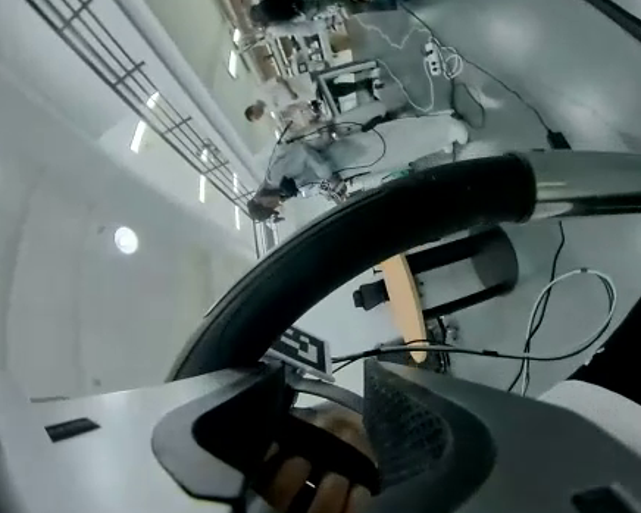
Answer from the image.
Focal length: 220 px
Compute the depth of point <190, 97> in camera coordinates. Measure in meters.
About 2.718 m.
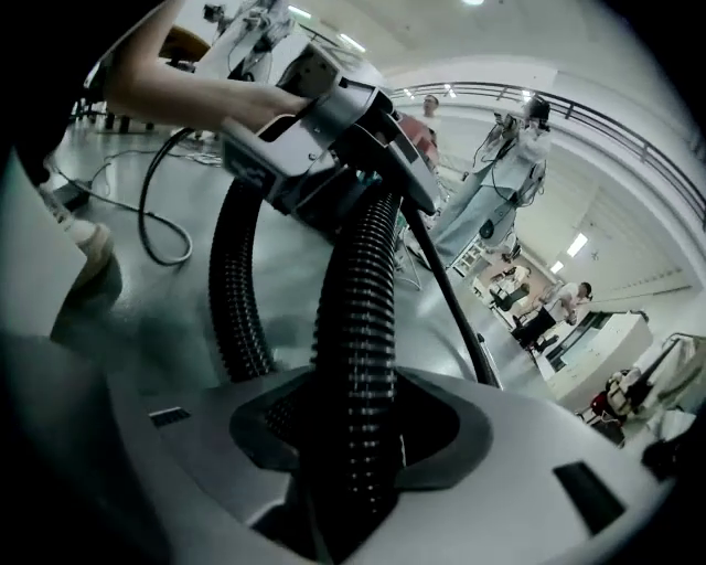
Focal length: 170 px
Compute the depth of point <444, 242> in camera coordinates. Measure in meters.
About 1.026 m.
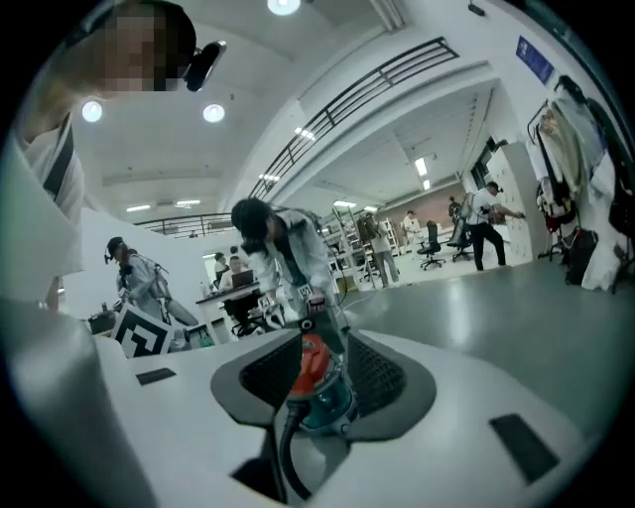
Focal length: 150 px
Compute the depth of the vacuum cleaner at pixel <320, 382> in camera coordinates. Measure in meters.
About 0.458 m.
